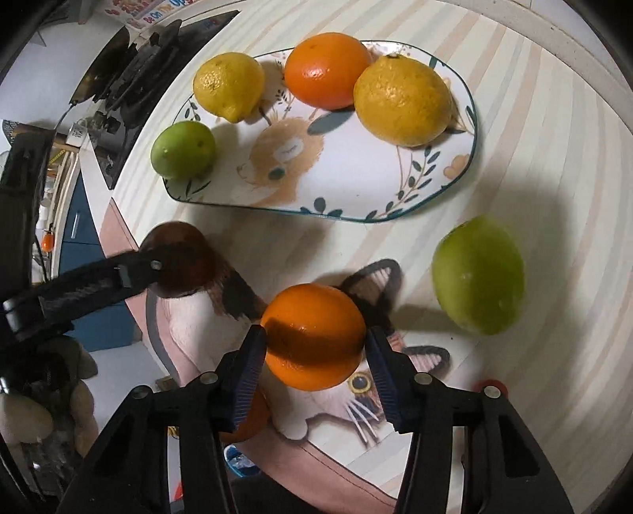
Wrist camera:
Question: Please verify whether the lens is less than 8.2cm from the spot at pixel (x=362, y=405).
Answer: No.

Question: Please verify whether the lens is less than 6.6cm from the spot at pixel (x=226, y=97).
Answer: No.

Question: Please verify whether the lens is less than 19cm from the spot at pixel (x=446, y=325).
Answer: Yes.

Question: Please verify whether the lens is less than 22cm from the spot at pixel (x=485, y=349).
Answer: Yes.

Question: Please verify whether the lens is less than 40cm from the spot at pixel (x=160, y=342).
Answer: Yes.

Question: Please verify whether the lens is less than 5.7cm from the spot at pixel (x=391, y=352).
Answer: No.

